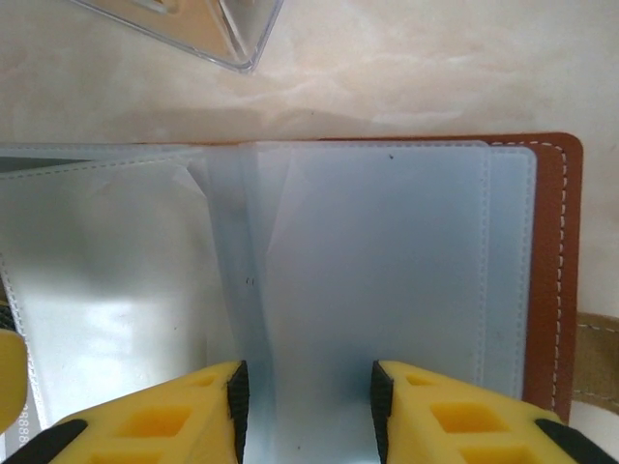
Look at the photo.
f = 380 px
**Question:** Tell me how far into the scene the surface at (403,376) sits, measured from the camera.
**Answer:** The surface at (403,376) has a depth from the camera of 3.1 inches.

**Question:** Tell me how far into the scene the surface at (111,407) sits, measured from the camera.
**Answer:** The surface at (111,407) has a depth from the camera of 2.6 inches.

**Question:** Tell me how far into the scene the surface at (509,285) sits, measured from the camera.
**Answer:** The surface at (509,285) has a depth from the camera of 3.2 inches.

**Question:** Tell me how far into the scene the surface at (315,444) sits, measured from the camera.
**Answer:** The surface at (315,444) has a depth from the camera of 3.5 inches.

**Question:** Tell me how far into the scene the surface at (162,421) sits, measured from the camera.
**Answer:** The surface at (162,421) has a depth from the camera of 2.8 inches.

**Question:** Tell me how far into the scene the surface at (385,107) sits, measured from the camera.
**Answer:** The surface at (385,107) has a depth from the camera of 3.6 inches.

